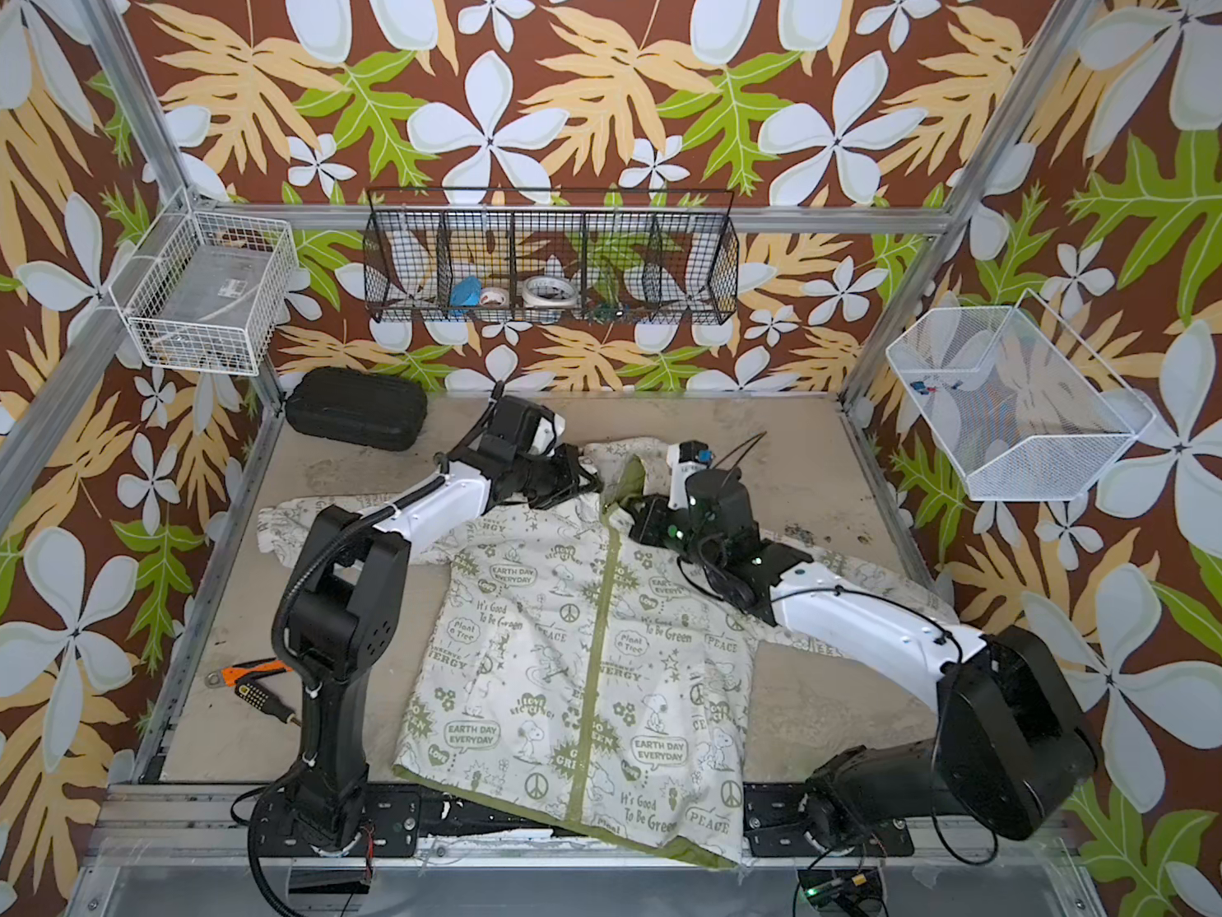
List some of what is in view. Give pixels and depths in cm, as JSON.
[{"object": "small green circuit board", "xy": [828, 891], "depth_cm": 75.1}, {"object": "black wire basket", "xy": [671, 256], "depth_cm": 99.4}, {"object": "white mesh basket", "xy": [1023, 409], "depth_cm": 82.8}, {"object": "white wire basket", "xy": [210, 290], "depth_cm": 88.0}, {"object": "white tape roll", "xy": [537, 290], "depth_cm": 100.1}, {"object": "black zippered case", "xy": [383, 412], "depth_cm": 113.5}]
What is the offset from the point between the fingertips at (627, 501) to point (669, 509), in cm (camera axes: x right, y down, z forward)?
3.9, 0.2, -9.5
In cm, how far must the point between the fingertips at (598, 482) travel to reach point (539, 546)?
15.7
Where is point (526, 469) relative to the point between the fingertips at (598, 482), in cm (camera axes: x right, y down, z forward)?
-11.1, -2.3, -11.5
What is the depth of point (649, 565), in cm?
98.3
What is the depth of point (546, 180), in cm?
92.3
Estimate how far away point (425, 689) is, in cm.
84.8
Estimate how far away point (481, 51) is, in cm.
79.0
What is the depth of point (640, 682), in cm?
86.3
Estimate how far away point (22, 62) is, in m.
0.660
